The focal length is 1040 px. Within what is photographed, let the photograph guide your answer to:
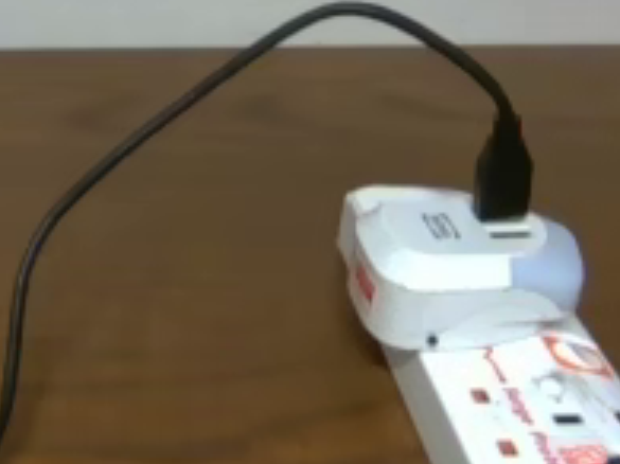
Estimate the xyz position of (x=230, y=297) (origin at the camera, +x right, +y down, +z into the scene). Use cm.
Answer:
(-3.2, 2.5, 40.7)

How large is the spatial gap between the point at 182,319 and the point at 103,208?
8.4 cm

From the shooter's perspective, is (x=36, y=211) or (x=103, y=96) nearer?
(x=36, y=211)

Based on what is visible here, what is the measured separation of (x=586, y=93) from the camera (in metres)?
0.596

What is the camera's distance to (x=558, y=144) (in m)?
0.542

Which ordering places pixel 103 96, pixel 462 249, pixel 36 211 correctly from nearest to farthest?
pixel 462 249 < pixel 36 211 < pixel 103 96

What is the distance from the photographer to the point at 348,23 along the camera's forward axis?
0.642 m

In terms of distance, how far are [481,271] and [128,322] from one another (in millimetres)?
126

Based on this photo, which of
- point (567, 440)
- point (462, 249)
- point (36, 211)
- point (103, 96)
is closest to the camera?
point (567, 440)

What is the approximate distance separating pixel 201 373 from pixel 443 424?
82 mm

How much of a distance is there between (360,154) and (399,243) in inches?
6.58

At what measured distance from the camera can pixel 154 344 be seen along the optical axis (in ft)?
1.237

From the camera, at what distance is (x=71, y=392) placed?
1.147ft

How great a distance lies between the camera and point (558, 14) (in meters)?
0.659

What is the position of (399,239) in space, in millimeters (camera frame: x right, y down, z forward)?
(26, 2, 353)

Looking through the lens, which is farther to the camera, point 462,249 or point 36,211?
point 36,211

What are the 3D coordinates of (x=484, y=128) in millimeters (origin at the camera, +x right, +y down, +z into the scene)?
(82, -51, 548)

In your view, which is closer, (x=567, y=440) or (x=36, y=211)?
(x=567, y=440)

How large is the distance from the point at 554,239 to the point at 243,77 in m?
0.257

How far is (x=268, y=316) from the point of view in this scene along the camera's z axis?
398mm

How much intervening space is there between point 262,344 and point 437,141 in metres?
0.187

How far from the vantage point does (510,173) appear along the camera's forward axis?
360mm

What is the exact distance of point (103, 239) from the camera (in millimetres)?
429
